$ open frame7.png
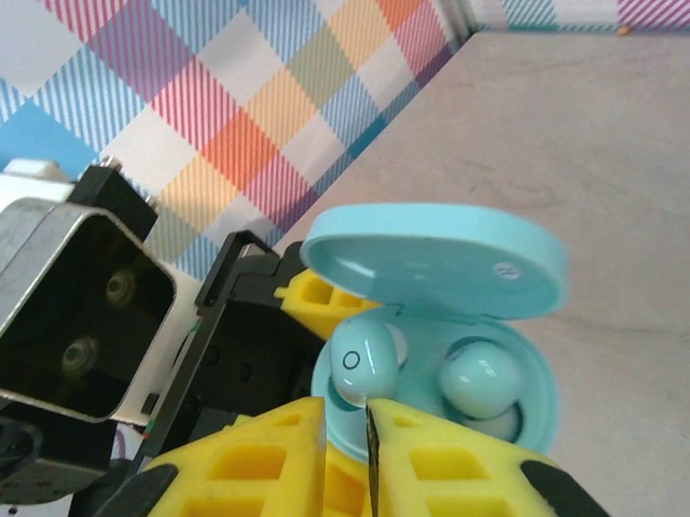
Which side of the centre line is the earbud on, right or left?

Right.

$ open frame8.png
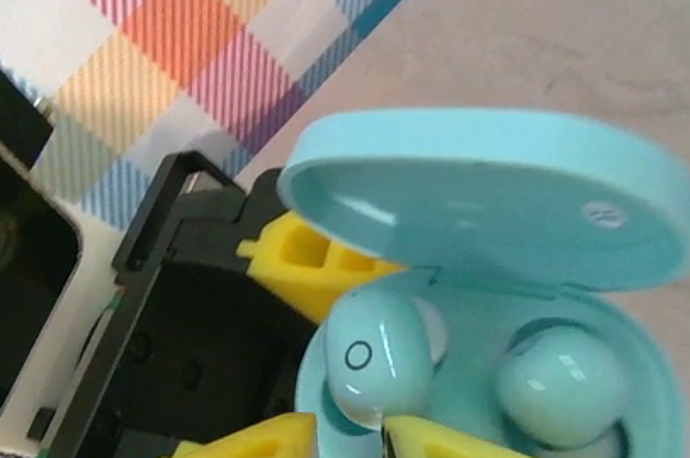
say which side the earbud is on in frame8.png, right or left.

Right.

